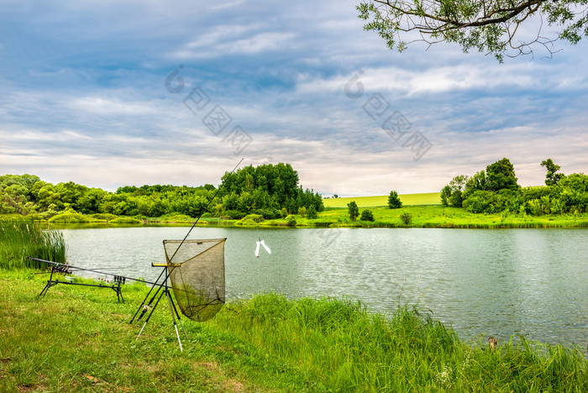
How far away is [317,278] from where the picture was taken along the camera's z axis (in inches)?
730

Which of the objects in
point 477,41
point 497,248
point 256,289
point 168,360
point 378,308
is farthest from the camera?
point 497,248

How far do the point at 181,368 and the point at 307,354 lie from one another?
3060 millimetres

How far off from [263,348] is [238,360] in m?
1.82

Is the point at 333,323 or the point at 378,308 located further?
the point at 378,308

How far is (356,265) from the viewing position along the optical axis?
2286 centimetres

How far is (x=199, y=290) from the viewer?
21.0ft

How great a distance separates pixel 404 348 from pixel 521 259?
73.5ft

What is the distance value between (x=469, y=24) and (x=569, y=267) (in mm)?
20792

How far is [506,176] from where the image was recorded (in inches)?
3091

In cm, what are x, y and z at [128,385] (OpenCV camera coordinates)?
(-209, 239, 434)

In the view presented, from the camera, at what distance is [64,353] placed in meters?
4.72

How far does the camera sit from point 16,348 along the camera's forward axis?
15.1 ft

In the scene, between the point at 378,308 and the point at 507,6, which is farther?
the point at 378,308

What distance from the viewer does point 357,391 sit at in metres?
5.76

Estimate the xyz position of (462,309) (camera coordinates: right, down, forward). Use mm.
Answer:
(6175, 4142, 12617)

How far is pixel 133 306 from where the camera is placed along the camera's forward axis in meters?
8.81

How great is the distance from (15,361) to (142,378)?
1526 millimetres

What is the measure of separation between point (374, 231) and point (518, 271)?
130ft

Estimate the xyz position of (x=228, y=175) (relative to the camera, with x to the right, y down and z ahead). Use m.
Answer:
(-1.50, -0.49, 7.94)

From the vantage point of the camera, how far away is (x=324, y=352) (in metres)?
7.41

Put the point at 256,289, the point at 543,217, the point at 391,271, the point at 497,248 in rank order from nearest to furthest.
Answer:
the point at 256,289, the point at 391,271, the point at 497,248, the point at 543,217

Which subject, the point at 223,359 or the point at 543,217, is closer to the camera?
the point at 223,359
